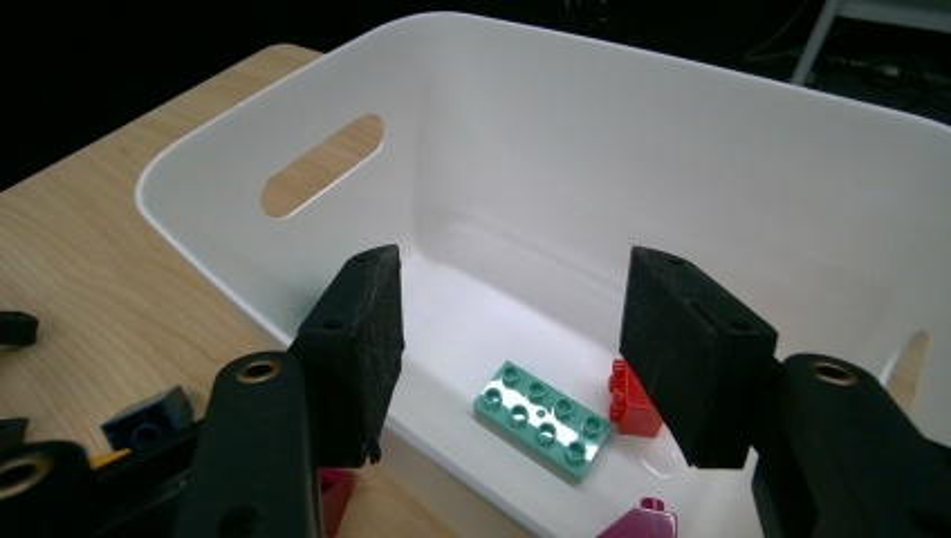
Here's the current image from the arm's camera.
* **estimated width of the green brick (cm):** 4
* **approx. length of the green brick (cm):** 6
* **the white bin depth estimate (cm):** 26
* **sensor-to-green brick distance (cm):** 24
